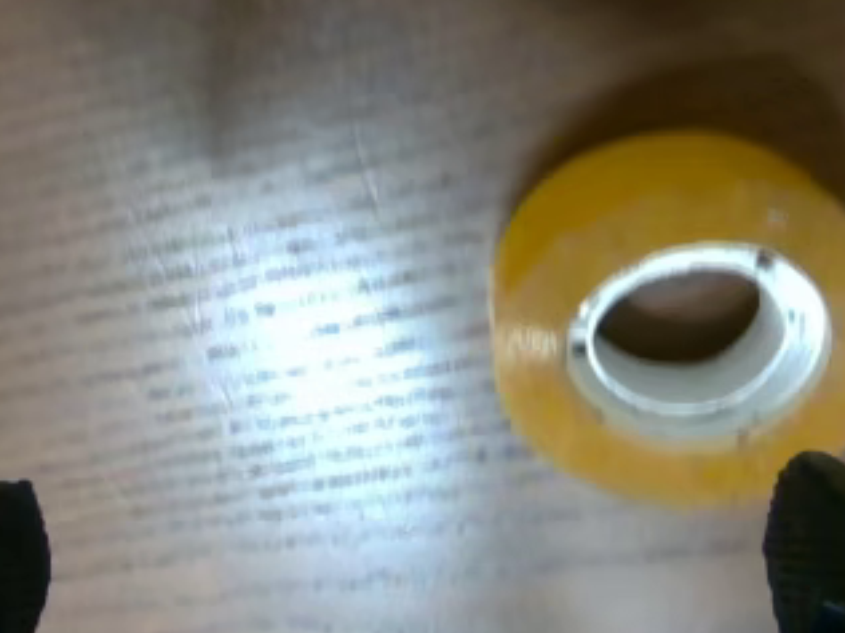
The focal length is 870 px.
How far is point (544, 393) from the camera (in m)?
0.126
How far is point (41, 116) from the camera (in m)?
0.133
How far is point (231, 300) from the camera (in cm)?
14.4
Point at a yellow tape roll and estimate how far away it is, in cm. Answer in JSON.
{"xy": [677, 204], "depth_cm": 11.3}
